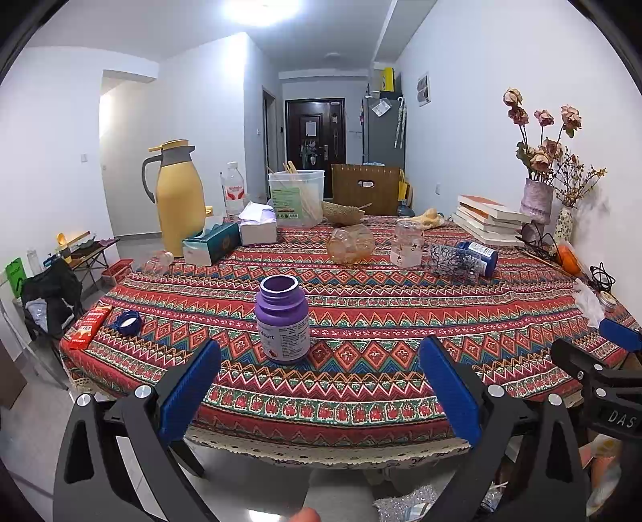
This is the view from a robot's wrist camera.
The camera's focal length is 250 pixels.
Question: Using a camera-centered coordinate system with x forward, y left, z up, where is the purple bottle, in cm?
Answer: (25.5, 3.8, -3.7)

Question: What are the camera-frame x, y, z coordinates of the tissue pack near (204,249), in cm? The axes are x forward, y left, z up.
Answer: (51.7, 26.0, 4.7)

